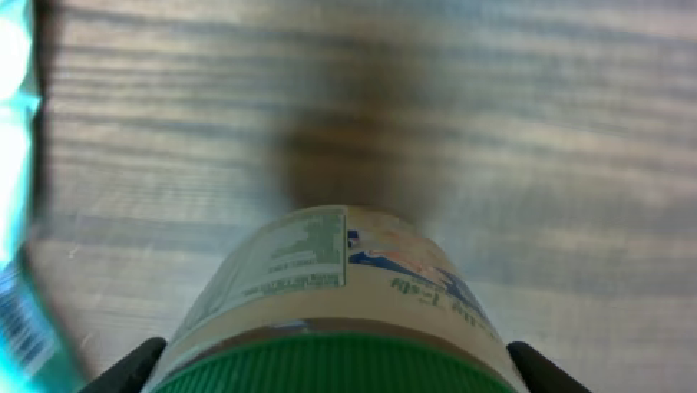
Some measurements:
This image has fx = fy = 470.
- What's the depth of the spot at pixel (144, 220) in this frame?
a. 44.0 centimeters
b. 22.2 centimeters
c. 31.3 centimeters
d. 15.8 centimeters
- d
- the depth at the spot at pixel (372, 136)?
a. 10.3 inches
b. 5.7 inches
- b
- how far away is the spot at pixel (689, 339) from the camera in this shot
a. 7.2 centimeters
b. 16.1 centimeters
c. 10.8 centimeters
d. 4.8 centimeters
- b
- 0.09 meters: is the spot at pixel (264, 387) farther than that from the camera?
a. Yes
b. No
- b
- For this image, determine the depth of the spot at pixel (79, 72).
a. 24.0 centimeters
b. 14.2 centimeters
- b
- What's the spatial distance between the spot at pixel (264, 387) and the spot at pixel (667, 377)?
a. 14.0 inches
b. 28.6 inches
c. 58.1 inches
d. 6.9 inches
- d
